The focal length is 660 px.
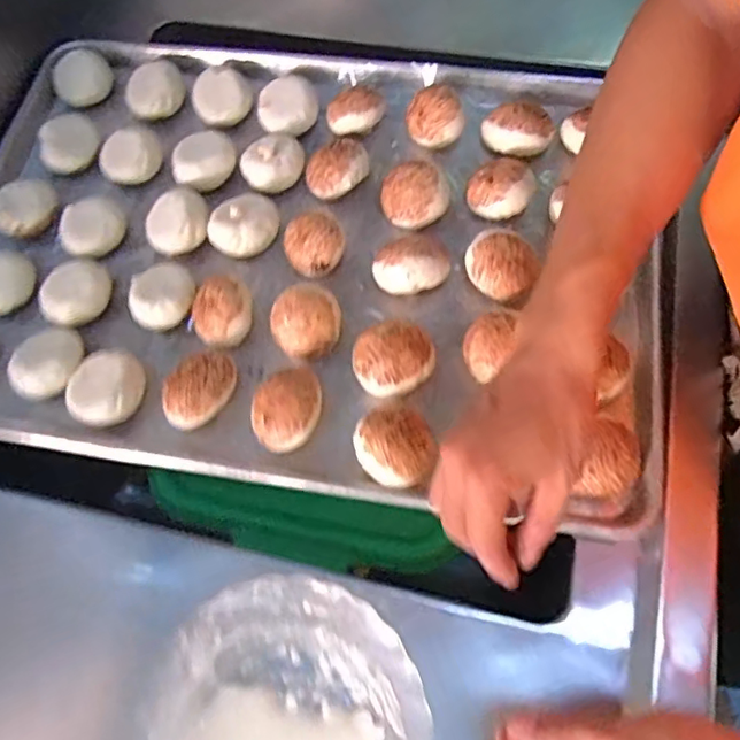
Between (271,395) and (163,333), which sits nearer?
(271,395)

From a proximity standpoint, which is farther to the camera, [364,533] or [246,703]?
[364,533]

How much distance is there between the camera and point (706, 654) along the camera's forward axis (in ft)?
1.454

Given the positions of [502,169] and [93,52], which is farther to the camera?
[93,52]

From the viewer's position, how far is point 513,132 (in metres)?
0.566

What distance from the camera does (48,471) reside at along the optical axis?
521 mm

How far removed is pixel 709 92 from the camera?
0.350 metres

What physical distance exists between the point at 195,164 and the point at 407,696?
1.489 ft

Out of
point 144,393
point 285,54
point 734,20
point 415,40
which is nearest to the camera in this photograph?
point 734,20

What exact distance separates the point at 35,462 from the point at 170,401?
0.383 feet

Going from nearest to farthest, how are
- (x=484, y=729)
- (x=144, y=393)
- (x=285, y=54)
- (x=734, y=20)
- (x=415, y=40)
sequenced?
1. (x=734, y=20)
2. (x=484, y=729)
3. (x=144, y=393)
4. (x=285, y=54)
5. (x=415, y=40)

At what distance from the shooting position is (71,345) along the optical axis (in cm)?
54.1

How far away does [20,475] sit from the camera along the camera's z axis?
20.63 inches

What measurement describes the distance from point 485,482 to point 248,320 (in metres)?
0.262

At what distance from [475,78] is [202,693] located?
0.555 m

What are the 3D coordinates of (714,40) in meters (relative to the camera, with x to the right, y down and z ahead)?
(0.190, -0.183, 0.340)

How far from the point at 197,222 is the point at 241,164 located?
0.074 m

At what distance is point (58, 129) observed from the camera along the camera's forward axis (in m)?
0.607

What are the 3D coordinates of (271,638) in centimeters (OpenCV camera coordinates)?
(-6.6, 17.8, 47.0)

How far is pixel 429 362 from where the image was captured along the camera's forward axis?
1.651 feet

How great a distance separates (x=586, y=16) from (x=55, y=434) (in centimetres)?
76.9

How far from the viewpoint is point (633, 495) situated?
47.4 centimetres

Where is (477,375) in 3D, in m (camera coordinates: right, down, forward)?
(0.083, 0.001, 0.507)
